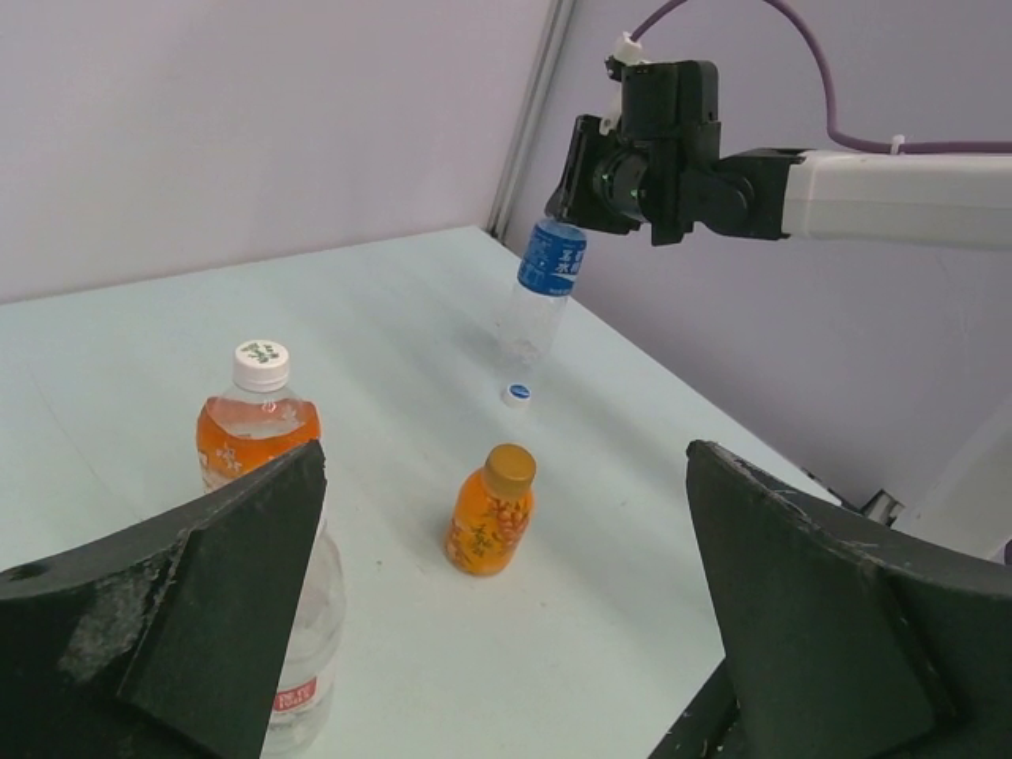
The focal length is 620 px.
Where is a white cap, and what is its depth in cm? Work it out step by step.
Position in the image: (258, 362)
Endpoints: (260, 340), (260, 391)
Apparent size = 391 − 340 = 51 px
Physical size ≈ 3.0 cm
Depth = focal length × physical size / apparent size = 620 × 3.0 / 51 = 36.5 cm
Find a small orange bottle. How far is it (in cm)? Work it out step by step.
Position in the image: (494, 509)
Endpoints: (459, 498), (528, 521)
Apparent size = √((528 − 459)² + (521 − 498)²) = 73 px
Physical size ≈ 5.9 cm
Depth = focal length × physical size / apparent size = 620 × 5.9 / 73 = 50.1 cm
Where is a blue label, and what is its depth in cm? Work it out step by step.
Position in the image: (554, 260)
Endpoints: (542, 292), (559, 238)
Apparent size = √((559 − 542)² + (292 − 238)²) = 57 px
Physical size ≈ 6.2 cm
Depth = focal length × physical size / apparent size = 620 × 6.2 / 57 = 67.4 cm
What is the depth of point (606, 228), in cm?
57.9
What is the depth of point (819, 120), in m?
0.731
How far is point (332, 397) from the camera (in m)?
0.648
